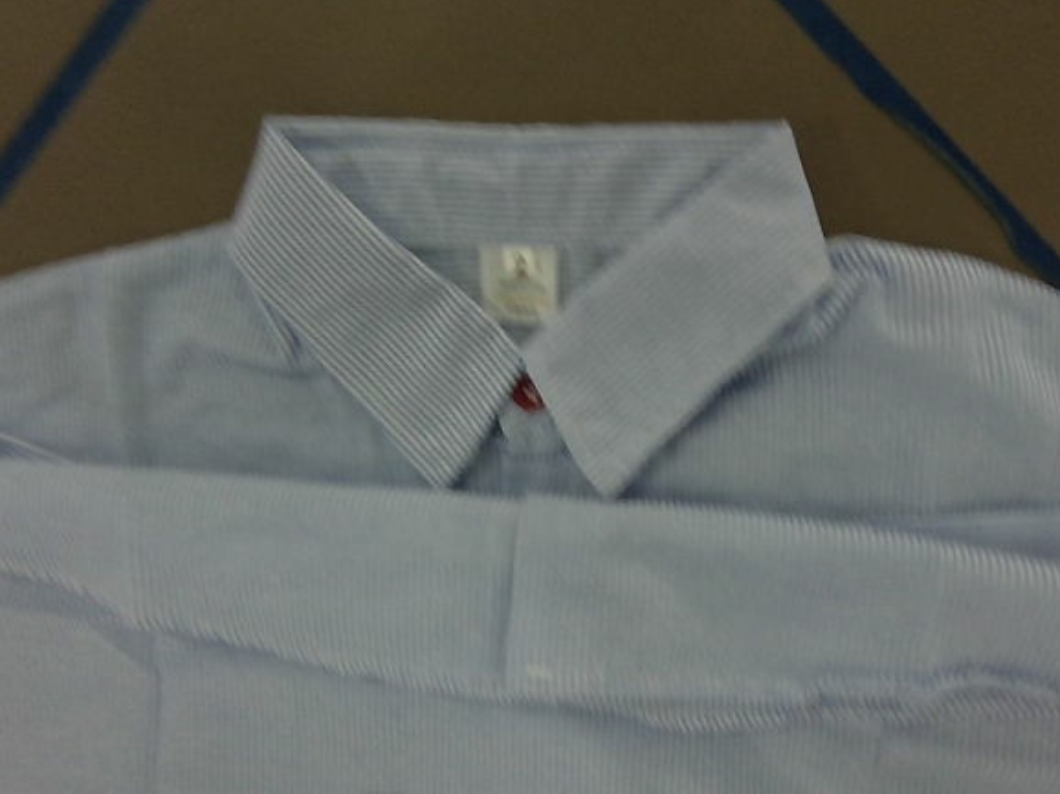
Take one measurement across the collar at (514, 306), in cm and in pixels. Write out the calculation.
Actual size ≈ 16.4 cm
Edges: (264, 304), (797, 310)
Size in pixels = √((797 − 264)² + (310 − 304)²) = 533 px
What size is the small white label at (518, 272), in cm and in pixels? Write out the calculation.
Actual size ≈ 2.4 cm
Edges: (518, 244), (518, 323)
Size in pixels = 323 − 244 = 79 px
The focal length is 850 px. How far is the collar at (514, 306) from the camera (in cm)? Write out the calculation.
Depth = focal length × actual size ÷ size in pixels = 850 × 16.4 ÷ 533 = 26.2 cm
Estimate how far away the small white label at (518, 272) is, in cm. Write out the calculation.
Depth = focal length × actual size ÷ size in pixels = 850 × 2.4 ÷ 79 = 25.8 cm
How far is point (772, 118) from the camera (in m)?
0.249
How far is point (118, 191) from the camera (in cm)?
27.6
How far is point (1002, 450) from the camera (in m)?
0.254
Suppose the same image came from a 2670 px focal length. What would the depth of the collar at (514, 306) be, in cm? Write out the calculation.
Depth = focal length × actual size ÷ size in pixels = 2670 × 16.4 ÷ 533 = 82.2 cm
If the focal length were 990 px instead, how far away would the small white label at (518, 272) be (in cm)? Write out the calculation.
Depth = focal length × actual size ÷ size in pixels = 990 × 2.4 ÷ 79 = 30.1 cm
